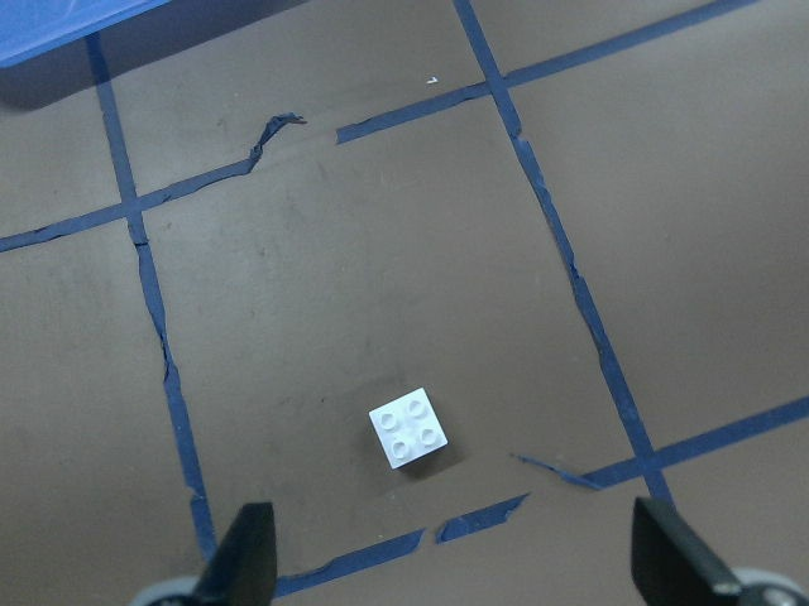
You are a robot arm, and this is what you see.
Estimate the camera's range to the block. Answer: 12.0 inches
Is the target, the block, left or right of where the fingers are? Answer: Left
